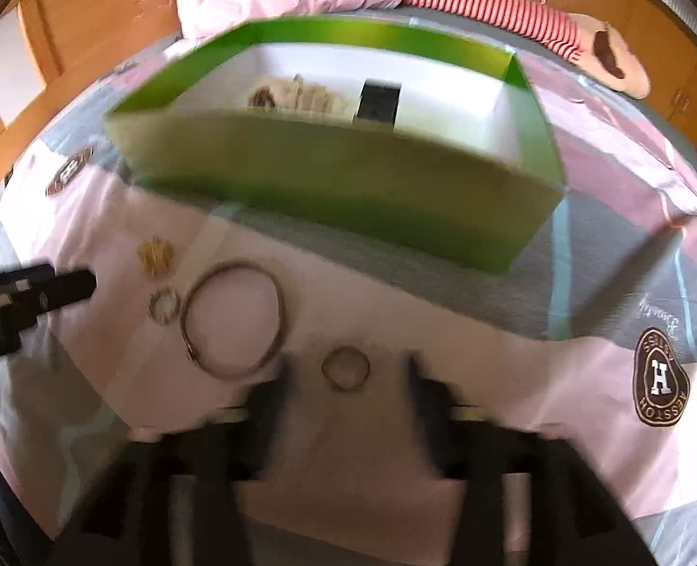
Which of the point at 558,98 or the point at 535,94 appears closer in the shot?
the point at 535,94

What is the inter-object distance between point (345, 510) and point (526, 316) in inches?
5.30

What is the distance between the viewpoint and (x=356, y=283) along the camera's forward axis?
0.15 meters

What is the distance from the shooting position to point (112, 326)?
0.14 meters

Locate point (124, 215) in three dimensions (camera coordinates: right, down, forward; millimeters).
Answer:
(-170, -52, 173)

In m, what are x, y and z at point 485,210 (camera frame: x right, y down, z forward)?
(0.059, -0.032, 0.116)

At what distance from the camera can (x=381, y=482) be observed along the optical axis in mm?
106

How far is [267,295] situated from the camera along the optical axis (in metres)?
0.15

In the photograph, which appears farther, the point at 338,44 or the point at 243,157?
the point at 338,44

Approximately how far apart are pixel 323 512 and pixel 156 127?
0.707ft

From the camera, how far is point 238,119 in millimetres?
112

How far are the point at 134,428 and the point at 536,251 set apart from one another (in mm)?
256

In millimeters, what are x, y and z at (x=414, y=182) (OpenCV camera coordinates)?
(28, -42, 118)

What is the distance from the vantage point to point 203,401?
12.1 centimetres

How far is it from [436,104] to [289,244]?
0.675 ft

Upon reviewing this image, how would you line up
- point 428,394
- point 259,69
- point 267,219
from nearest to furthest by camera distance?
point 428,394, point 267,219, point 259,69

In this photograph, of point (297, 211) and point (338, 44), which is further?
point (338, 44)

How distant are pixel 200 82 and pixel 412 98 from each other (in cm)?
20.2

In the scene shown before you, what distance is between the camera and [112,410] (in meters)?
0.11

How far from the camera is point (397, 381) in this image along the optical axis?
12.8 cm

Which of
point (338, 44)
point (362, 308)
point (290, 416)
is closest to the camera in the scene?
point (290, 416)

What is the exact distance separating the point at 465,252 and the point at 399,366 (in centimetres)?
6.8

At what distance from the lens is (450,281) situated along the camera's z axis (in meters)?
0.15
